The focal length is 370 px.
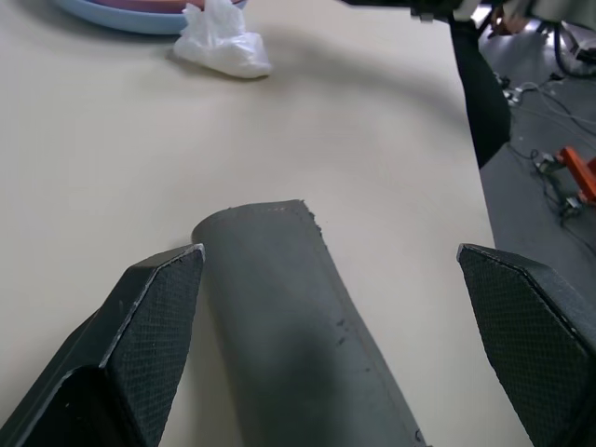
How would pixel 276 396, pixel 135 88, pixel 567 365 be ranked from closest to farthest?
pixel 567 365, pixel 276 396, pixel 135 88

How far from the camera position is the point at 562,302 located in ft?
0.213

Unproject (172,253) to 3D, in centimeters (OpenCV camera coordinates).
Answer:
(-3.1, 0.7, 9.1)

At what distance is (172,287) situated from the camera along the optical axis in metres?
0.080

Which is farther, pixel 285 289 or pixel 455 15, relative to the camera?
pixel 455 15

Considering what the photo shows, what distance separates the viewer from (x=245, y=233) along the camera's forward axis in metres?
0.161

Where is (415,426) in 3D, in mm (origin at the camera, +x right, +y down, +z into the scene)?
(38, 66, 119)

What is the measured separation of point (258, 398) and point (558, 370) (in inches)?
3.51

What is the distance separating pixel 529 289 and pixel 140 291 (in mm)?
74

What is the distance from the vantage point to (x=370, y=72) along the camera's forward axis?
0.346m

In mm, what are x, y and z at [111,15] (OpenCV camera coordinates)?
(-141, -158, 273)

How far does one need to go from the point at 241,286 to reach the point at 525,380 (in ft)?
0.327

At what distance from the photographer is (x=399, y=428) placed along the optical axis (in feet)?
0.381

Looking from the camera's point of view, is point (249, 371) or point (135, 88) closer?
point (249, 371)

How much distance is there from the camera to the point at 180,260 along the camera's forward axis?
0.282ft

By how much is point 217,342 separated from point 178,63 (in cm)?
23.6

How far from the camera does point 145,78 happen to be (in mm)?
268

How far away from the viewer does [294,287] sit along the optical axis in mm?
146

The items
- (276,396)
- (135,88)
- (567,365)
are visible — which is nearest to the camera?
(567,365)

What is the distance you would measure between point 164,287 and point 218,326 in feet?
0.232

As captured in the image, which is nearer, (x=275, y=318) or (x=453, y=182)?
(x=275, y=318)

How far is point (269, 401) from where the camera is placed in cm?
11.9

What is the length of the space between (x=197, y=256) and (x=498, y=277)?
0.073 meters
